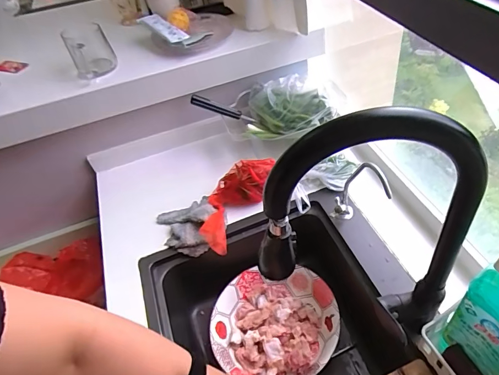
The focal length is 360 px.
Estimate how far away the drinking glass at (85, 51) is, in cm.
73.5
